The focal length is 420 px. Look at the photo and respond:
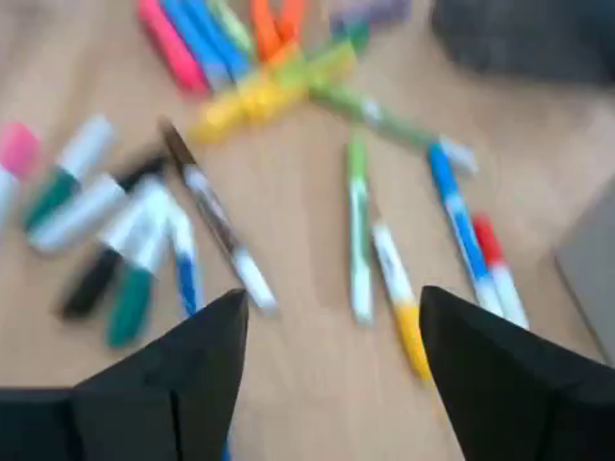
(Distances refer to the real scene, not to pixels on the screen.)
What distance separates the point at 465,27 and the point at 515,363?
380 millimetres

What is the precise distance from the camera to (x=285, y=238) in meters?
0.232

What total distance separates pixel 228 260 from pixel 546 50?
337mm

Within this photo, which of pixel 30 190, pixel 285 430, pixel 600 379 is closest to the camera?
pixel 600 379

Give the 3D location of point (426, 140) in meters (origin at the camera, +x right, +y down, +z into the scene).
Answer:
(0.084, -0.064, 0.301)

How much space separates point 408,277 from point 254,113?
0.149 meters

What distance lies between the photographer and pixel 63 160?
0.230 meters

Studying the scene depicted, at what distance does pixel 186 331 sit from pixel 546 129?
369 mm

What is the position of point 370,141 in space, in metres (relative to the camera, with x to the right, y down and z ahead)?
(0.045, -0.063, 0.299)

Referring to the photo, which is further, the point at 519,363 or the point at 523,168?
the point at 523,168

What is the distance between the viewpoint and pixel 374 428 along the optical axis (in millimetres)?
181

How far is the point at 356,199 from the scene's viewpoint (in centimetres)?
24.8

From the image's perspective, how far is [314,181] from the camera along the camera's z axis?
0.865ft

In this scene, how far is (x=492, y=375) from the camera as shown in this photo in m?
0.074

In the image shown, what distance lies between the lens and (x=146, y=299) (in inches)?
7.37

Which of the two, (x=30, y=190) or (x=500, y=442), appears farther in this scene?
(x=30, y=190)

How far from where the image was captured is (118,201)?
220 mm

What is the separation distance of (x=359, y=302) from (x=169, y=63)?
0.225 m

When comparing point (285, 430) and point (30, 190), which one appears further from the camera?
point (30, 190)

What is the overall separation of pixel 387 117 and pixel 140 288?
212mm

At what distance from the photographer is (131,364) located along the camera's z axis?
0.063 m

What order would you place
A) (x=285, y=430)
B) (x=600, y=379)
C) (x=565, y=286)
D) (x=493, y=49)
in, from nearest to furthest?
(x=600, y=379), (x=285, y=430), (x=565, y=286), (x=493, y=49)

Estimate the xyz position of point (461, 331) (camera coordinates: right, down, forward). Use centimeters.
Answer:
(3.1, 2.0, 8.4)
